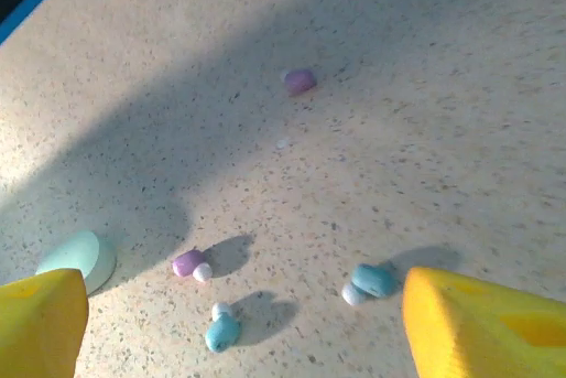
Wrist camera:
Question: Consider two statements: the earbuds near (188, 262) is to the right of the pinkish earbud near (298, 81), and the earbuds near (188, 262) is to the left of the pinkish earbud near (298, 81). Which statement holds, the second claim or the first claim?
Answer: the second claim

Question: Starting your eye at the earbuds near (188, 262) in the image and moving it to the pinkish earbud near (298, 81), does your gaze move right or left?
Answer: right

